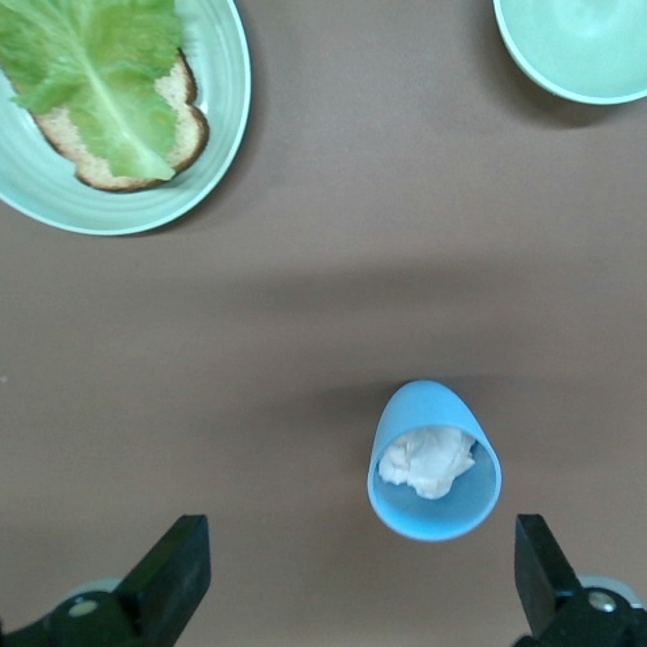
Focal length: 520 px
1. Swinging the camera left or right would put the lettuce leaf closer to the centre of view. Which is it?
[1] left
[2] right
1
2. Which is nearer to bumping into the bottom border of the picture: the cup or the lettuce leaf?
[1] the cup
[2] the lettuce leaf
1
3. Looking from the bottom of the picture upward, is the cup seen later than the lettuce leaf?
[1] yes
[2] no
2
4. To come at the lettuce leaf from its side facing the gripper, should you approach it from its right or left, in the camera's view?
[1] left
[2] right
2
